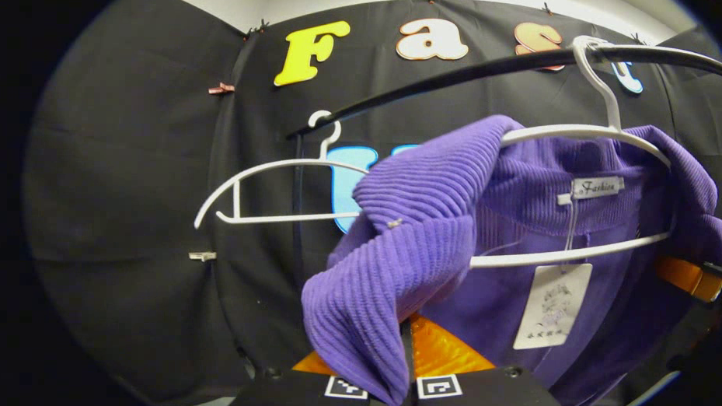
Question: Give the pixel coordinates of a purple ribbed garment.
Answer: x=432, y=223

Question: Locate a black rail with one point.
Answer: x=486, y=67

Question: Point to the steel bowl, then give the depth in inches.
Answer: This photo doesn't show any steel bowl.

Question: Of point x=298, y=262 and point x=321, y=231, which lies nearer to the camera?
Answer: Closer: point x=298, y=262

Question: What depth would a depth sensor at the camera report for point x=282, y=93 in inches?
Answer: Roughly 30.8 inches from the viewpoint.

